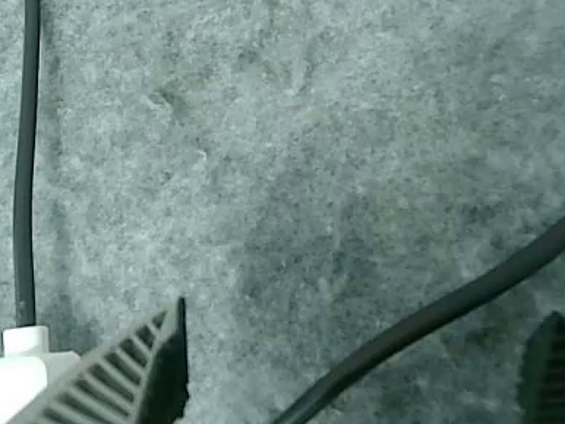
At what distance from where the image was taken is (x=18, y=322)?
154 mm

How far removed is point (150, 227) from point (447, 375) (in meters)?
0.074

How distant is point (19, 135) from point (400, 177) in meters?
0.097

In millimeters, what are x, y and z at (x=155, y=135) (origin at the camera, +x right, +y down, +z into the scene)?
(-31, -19, 161)

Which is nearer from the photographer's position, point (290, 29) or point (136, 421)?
point (136, 421)

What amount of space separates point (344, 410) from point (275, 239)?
0.038m

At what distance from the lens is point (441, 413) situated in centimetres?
13.3

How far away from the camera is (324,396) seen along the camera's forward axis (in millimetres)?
136

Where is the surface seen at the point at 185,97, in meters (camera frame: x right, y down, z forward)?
(-0.024, -0.028, 0.161)

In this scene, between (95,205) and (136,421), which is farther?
(95,205)

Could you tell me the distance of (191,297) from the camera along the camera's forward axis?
152 millimetres

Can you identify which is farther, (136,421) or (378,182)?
(378,182)

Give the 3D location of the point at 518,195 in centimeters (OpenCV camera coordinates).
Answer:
(4.6, -0.3, 13.4)

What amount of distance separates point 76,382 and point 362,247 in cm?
6.6

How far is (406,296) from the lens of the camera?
13.8cm

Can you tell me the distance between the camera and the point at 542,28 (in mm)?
138

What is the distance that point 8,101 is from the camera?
0.591 ft

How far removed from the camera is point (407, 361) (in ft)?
0.446

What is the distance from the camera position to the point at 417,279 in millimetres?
137

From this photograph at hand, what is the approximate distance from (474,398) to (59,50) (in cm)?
13.4

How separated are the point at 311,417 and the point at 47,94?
0.108m
